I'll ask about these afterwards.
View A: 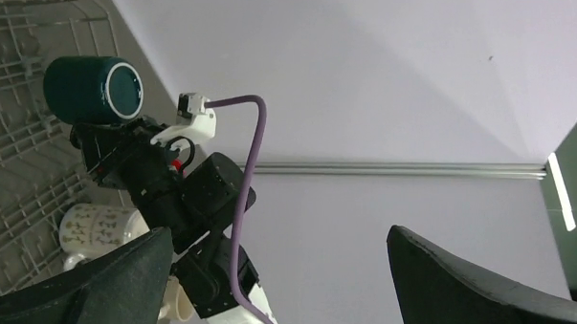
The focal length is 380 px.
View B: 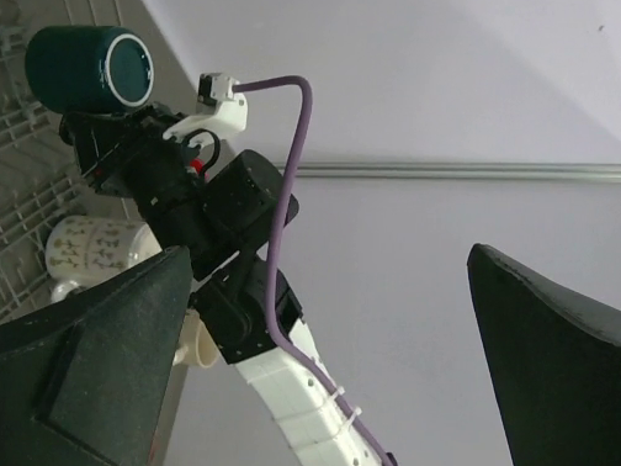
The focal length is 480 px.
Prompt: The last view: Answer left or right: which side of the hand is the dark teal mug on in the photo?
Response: Left

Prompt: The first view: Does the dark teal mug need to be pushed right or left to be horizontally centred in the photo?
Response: Right

